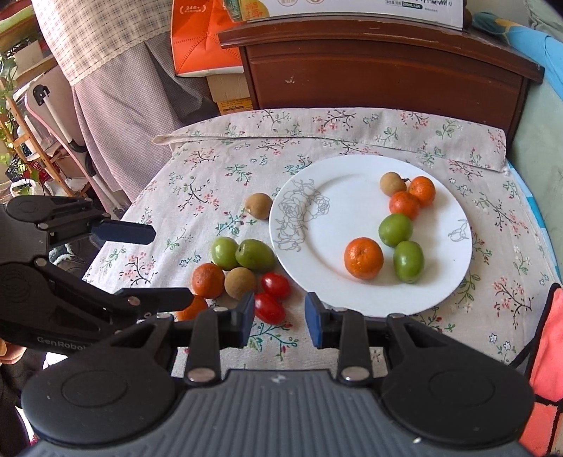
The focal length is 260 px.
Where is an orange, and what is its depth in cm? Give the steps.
Pixel: (362, 254)
Opposite edges: (357, 277), (370, 238)
Apparent size = √((370 - 357)² + (277 - 238)²) = 41 px
True size ≈ 3.3 cm
Depth = focal length × true size / apparent size = 260 × 3.3 / 41 = 20.9 cm
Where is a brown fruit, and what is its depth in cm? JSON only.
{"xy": [391, 183], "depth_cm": 25.1}
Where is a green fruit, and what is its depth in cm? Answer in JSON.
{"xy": [407, 256], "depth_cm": 19.3}
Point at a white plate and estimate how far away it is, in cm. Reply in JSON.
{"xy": [333, 202], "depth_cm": 27.4}
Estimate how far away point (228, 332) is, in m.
0.09
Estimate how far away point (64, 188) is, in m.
0.64
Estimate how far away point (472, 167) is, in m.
0.30
